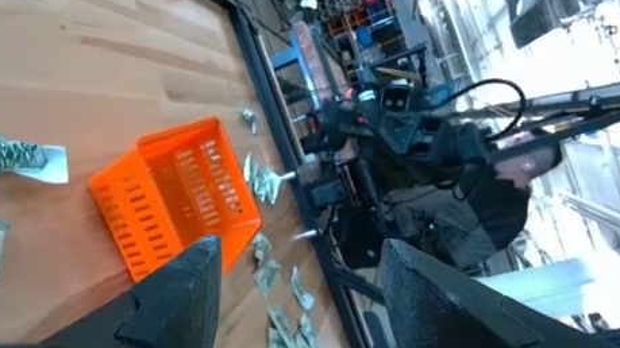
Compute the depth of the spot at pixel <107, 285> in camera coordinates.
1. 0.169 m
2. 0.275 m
2
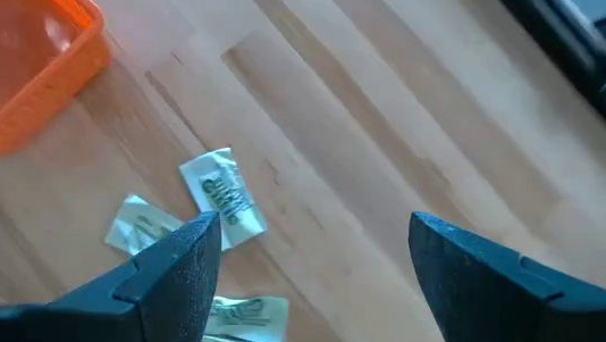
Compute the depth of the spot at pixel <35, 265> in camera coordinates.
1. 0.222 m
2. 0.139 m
1
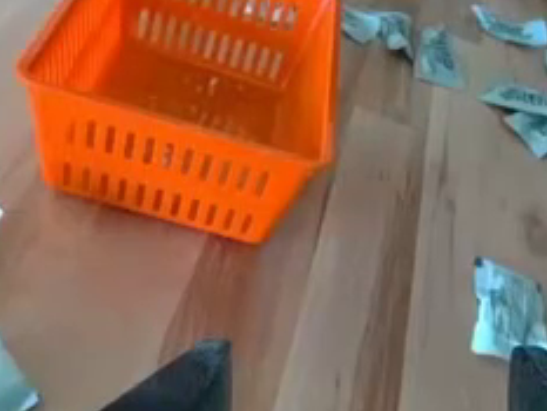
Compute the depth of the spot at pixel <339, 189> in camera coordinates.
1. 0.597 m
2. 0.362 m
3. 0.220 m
2
